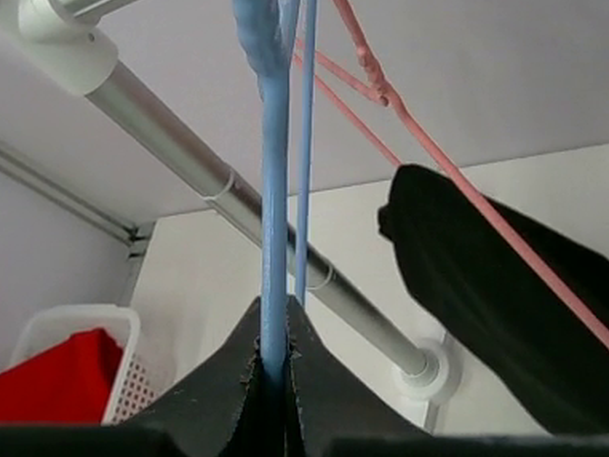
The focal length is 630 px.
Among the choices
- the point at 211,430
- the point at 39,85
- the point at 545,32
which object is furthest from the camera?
the point at 39,85

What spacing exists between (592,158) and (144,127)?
0.493m

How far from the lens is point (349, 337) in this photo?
2.206ft

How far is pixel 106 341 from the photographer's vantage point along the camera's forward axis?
793 millimetres

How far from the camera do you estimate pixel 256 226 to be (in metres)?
0.332

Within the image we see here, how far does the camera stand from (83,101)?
721 millimetres

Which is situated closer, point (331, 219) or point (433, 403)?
point (433, 403)

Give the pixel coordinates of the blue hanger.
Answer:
(258,24)

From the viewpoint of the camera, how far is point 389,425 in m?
0.077

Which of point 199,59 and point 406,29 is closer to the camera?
point 406,29

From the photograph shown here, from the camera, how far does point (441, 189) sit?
1.194 feet

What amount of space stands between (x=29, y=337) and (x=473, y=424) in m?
0.613

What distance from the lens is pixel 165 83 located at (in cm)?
65.7

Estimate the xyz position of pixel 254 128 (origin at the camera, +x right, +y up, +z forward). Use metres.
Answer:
(-0.056, 0.112, 0.703)

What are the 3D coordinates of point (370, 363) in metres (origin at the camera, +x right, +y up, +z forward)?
(0.067, -0.138, 0.644)

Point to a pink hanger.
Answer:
(504, 229)

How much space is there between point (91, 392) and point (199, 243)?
24.7cm

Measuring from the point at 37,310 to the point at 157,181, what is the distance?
0.883 feet

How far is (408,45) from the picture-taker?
1.769 ft
